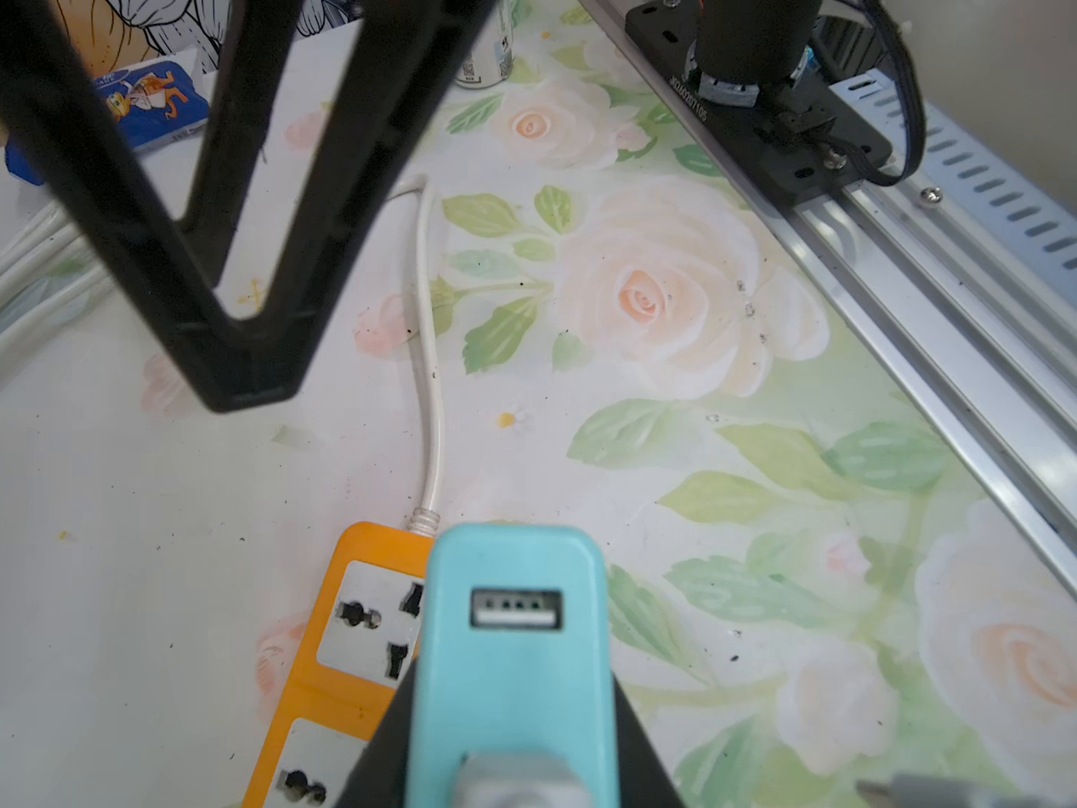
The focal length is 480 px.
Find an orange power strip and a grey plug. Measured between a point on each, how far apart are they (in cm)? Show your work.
Orange power strip: at (352, 640), depth ≈ 17.0 cm
Grey plug: at (523, 803), depth ≈ 5.3 cm
Gap across the image ≈ 6.8 cm
Depth gap = 17.0 - 5.3 = 11.7 cm
Total distance = sqrt(gap across the image^2 + depth gap^2) = sqrt(6.8^2 + 11.7^2) = 13.5 cm
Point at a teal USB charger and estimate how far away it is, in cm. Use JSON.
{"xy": [511, 662], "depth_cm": 6.4}
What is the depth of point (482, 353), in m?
0.25
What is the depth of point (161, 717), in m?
0.20
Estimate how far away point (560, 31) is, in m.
0.36
